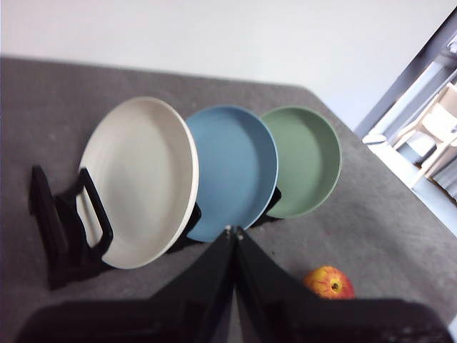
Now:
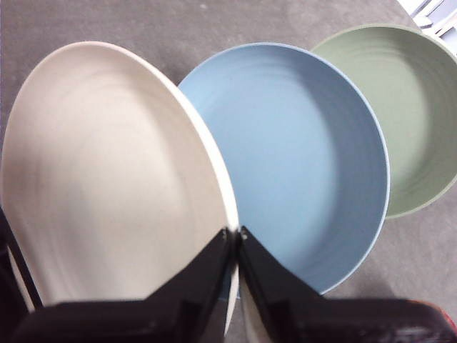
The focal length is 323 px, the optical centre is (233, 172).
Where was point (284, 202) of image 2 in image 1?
[234, 187]
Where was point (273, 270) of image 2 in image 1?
on the gripper
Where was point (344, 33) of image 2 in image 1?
[274, 112]
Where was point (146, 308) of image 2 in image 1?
on the gripper
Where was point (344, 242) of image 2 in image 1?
[263, 200]
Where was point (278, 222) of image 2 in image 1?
[230, 199]
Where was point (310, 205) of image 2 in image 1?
[248, 186]
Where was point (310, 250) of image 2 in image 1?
[247, 210]
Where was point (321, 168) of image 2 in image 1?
[253, 166]
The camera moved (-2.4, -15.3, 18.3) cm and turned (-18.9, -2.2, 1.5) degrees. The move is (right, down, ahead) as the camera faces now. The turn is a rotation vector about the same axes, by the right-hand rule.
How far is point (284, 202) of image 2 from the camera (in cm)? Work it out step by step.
In image 1: (234, 187)
Lens distortion: small
Without the rotation = (234, 187) rotated by (18.9, 2.2, -1.5) degrees = (246, 78)
Shift in y = 78 − 202 = -124 px
Pixels from centre = 78 − 172 = -94 px
Depth = (focal length × move down − pixels from centre × move ahead) / shift = (323 × (-15.3) − (-94) × 18.3) / (-124) = (-4941.9 − (-1720.2)) / (-124) = -3221.7 / (-124) = 26.0 cm
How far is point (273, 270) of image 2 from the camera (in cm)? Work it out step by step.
In image 1: it moves with the camera, so can't triangulate
Depth by eye ≈ 9.3 cm
